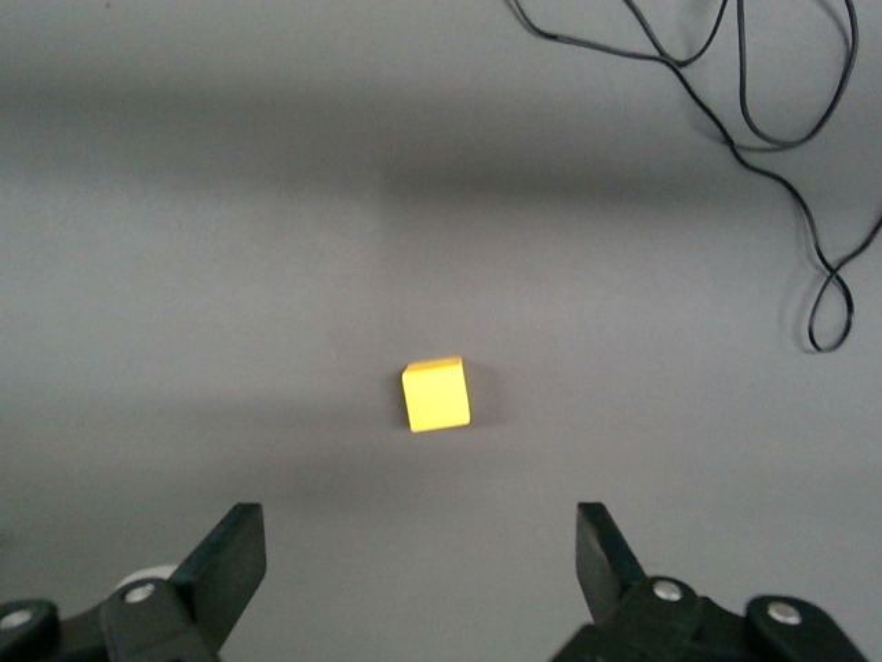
| the yellow block at column 436, row 396 grasp width (cm) | 5.1 |
